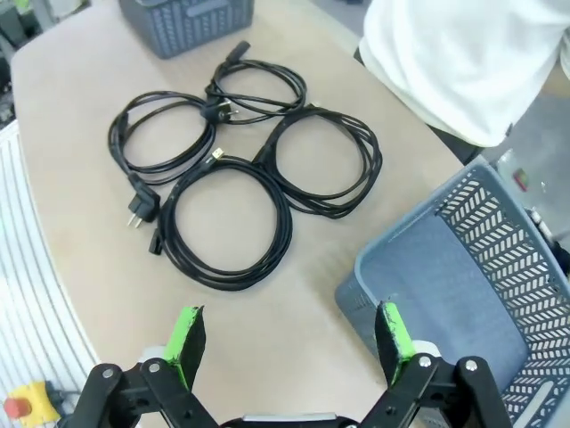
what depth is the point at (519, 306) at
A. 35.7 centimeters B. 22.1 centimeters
A
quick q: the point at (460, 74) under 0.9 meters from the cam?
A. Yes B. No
A
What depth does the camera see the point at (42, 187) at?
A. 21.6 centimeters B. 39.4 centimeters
B
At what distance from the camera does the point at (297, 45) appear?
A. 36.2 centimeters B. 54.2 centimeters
B
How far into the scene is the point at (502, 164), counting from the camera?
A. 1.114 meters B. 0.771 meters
A
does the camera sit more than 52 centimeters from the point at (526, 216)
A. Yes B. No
B
